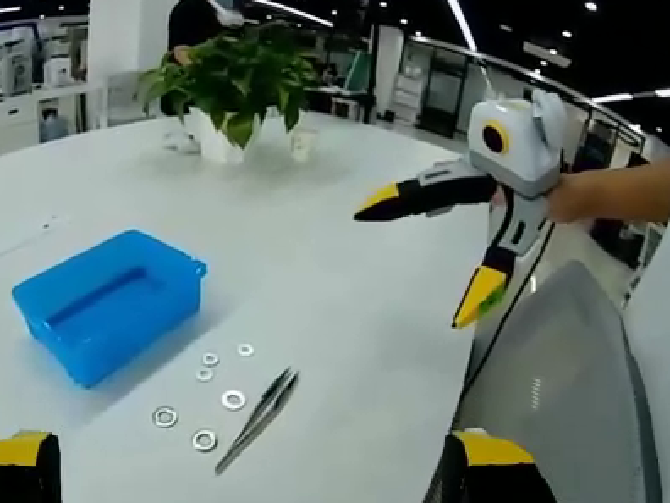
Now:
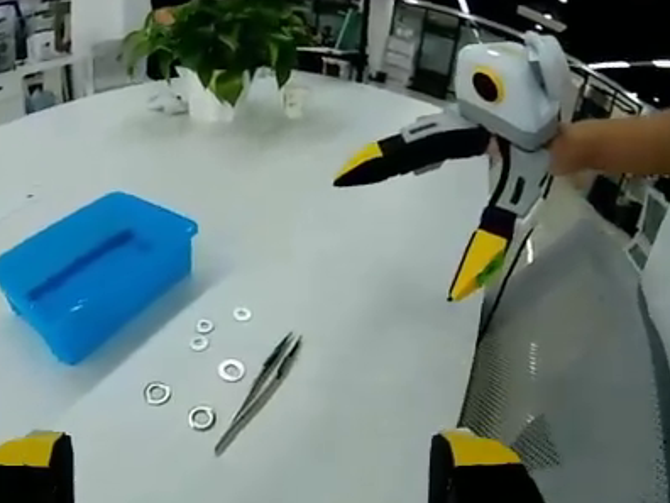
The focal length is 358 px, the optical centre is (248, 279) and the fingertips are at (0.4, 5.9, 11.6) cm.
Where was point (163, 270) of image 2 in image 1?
[173, 306]
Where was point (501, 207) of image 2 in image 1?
[503, 246]
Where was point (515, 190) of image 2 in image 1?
[516, 232]
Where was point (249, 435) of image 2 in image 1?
[248, 458]
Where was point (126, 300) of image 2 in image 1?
[139, 332]
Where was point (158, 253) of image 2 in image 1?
[169, 291]
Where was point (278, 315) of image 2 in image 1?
[278, 351]
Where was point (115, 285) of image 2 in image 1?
[131, 319]
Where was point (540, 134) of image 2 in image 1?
[541, 183]
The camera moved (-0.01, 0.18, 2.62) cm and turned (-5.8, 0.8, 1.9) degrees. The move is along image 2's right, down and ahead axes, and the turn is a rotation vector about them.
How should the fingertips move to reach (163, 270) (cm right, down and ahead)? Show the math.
Same point in image 1: (173, 306)
Lens distortion: small
Without the rotation = (173, 306) rotated by (5.8, -0.8, -1.9) degrees = (168, 272)
Parallax in x = 168 - 163 = 5 px, too small to triangulate
Depth by eye ≈ 30.7 cm
Right of the camera ≈ -7.5 cm
Down from the camera ≈ -0.8 cm
Offset = (right, down, depth) - fingertips = (-7.5, -0.8, 30.7) - (0.4, 5.9, 11.6) = (-7.9, -6.7, 19.1) cm
Would the fingertips close on that exact spot? no
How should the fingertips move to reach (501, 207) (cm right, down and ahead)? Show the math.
Same point in image 1: (503, 246)
Lens distortion: too large to triangulate
Depth by eye ≈ 19.5 cm
Right of the camera ≈ 17.1 cm
Down from the camera ≈ -4.8 cm
Offset = (right, down, depth) - fingertips = (17.1, -4.8, 19.5) - (0.4, 5.9, 11.6) = (16.7, -10.7, 7.9) cm
Would the fingertips close on that exact spot? no
